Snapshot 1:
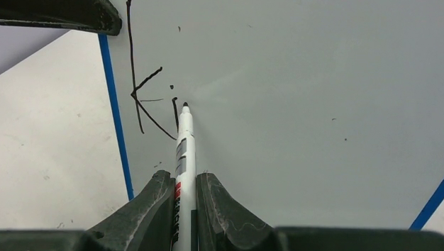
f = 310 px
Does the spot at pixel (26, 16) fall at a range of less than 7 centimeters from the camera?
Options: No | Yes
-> No
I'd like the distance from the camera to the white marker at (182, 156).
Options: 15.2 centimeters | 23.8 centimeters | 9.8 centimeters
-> 15.2 centimeters
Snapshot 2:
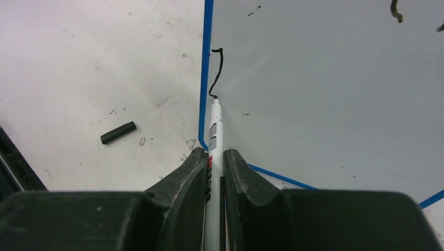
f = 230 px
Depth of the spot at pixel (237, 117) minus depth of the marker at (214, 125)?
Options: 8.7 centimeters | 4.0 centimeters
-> 4.0 centimeters
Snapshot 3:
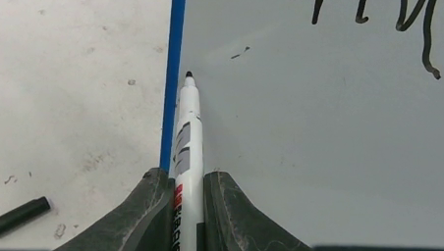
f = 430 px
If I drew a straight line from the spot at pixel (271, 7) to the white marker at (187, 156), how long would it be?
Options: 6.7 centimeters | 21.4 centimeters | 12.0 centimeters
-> 6.7 centimeters
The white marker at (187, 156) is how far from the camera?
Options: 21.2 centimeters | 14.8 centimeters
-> 14.8 centimeters
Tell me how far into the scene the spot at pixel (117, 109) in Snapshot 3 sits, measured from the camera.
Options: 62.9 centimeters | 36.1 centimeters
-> 36.1 centimeters
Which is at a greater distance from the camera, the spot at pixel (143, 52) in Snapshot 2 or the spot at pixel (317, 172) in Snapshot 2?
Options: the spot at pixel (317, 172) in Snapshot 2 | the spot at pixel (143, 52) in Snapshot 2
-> the spot at pixel (143, 52) in Snapshot 2
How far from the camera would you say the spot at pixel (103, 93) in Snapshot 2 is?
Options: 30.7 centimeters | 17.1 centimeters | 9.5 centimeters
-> 30.7 centimeters
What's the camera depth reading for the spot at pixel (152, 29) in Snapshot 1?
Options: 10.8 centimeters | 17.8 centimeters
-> 17.8 centimeters
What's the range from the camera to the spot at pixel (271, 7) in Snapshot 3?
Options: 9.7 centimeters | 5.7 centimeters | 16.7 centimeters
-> 16.7 centimeters
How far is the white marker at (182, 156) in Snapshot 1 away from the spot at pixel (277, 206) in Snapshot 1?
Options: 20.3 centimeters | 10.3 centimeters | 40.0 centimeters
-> 10.3 centimeters
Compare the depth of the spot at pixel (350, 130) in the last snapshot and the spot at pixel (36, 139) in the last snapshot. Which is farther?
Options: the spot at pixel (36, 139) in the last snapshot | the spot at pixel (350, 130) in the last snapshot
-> the spot at pixel (36, 139) in the last snapshot
